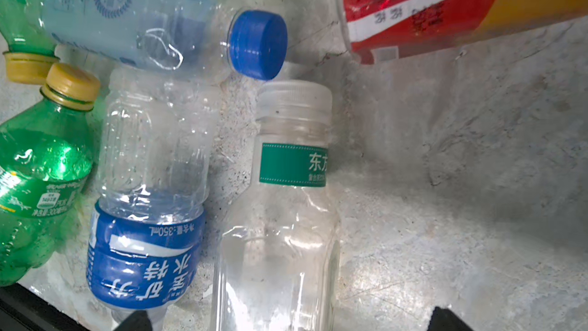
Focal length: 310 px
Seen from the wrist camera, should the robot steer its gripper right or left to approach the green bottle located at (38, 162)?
Left.

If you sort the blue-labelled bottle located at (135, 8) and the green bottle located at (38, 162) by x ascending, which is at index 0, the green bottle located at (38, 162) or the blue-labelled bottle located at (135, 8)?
The green bottle.

